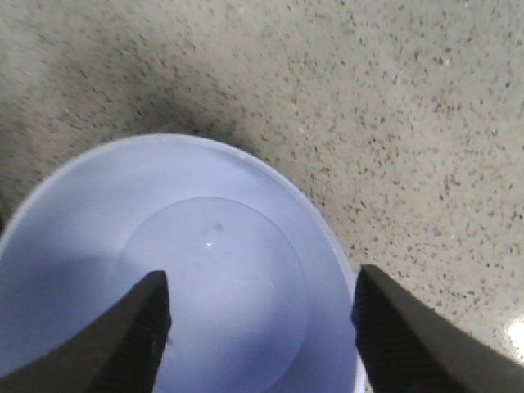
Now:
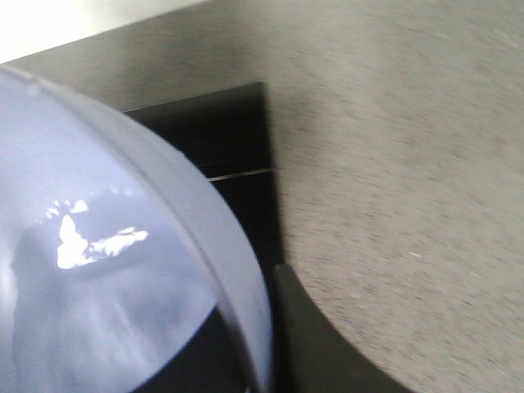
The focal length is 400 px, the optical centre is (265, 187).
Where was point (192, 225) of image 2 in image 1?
moved
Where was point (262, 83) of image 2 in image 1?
out of view
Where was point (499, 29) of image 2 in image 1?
out of view
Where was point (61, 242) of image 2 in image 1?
out of view
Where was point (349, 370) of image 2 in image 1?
on the gripper
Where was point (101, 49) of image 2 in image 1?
out of view
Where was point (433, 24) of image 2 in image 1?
out of view
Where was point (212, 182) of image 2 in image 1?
out of view
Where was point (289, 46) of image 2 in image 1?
out of view
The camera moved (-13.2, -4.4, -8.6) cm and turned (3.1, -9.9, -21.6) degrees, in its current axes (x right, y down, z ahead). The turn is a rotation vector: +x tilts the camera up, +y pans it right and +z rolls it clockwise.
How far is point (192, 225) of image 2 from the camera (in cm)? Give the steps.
Same point in image 1: it moved, so can't triangulate
Estimated depth ≈ 8.0 cm
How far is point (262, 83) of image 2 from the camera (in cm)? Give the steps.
Same point in image 1: out of view, so can't triangulate
Estimated depth ≈ 39.1 cm
